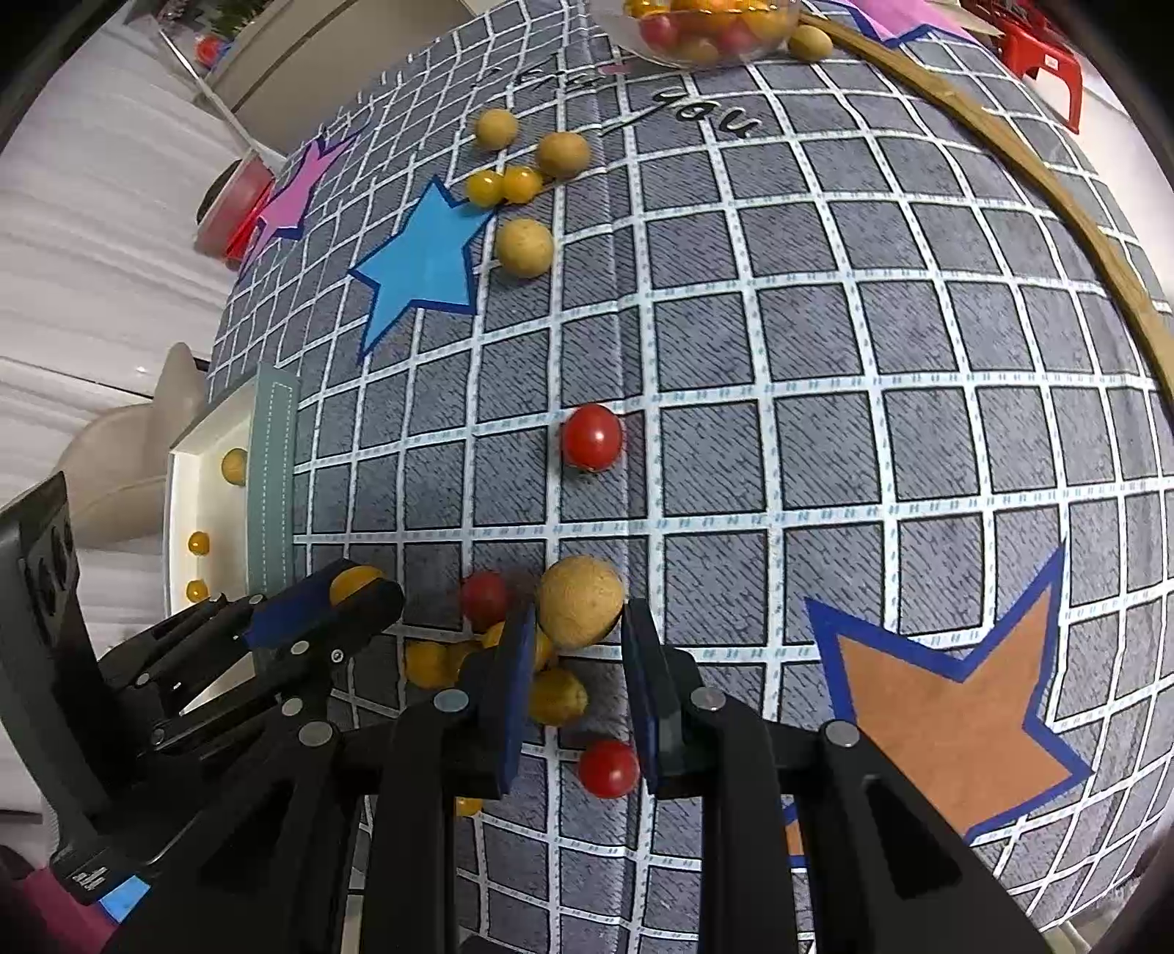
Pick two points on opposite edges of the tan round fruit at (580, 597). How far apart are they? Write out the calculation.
Actual size ≈ 2.5 cm
Edge pixels: (574, 555), (587, 645)
Size in the image = √((587 - 574)² + (645 - 555)²) = 91 px
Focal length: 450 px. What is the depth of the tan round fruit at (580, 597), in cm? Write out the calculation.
Depth = focal length · actual size / size in the image = 450 · 2.5 / 91 = 12.4 cm
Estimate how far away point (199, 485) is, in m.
0.32
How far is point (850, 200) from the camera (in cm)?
12.9
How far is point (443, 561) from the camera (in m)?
0.18
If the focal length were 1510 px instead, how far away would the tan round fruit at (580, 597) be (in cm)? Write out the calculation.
Depth = focal length · actual size / size in the image = 1510 · 2.5 / 91 = 41.5 cm
